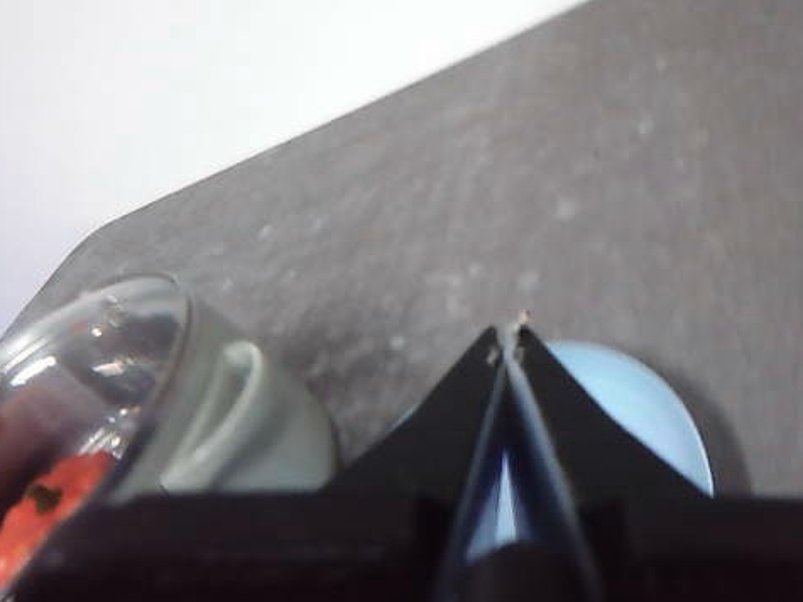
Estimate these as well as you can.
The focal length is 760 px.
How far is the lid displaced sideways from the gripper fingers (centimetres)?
Left by 26.4 centimeters.
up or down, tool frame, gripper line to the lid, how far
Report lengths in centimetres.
Down by 19.8 centimeters.
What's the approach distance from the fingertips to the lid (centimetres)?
27.1 centimeters.
